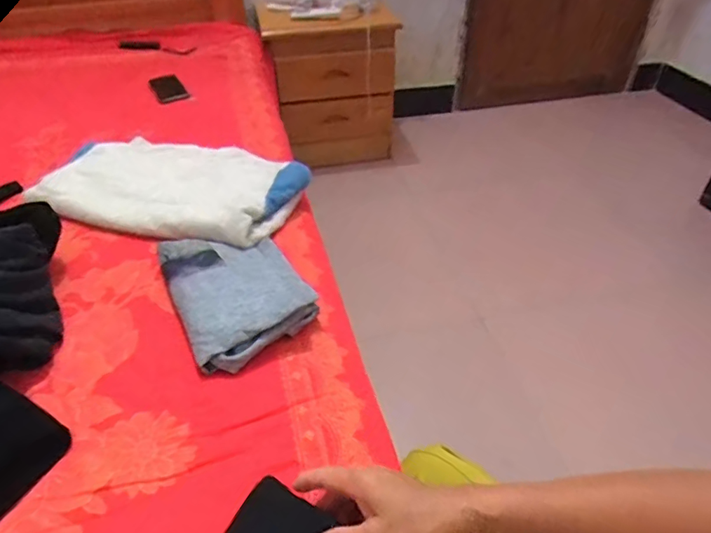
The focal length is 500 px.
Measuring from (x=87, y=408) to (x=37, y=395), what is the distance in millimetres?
65

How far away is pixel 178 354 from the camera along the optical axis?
0.614m

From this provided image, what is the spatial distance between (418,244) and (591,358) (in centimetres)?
70.2

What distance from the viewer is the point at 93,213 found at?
32.45 inches

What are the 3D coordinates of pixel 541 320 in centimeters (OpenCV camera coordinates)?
(56.2, 16.4, 151.2)

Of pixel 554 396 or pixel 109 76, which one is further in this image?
pixel 554 396

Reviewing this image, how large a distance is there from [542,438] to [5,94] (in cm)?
174.0

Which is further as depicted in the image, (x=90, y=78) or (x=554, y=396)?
(x=554, y=396)

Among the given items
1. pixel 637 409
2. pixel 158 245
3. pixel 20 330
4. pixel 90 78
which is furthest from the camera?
pixel 637 409

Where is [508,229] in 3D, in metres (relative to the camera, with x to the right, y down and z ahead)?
(0.544, -0.131, 1.781)

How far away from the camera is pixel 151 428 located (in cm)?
54.1

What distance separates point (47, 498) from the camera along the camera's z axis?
48.9 cm

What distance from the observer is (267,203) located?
0.819 m

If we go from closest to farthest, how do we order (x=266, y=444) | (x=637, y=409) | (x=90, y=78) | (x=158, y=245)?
1. (x=266, y=444)
2. (x=158, y=245)
3. (x=90, y=78)
4. (x=637, y=409)

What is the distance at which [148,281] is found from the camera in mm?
721

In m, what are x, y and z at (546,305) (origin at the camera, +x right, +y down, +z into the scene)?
(0.573, 0.117, 1.503)

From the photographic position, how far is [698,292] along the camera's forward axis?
1349 millimetres

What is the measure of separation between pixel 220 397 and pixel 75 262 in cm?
36.4

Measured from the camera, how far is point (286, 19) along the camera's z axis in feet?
5.306

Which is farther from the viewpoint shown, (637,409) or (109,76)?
(637,409)

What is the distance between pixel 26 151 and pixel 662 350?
5.745 ft

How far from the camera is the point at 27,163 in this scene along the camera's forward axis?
1035 millimetres

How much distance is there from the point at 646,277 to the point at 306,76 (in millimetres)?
1176
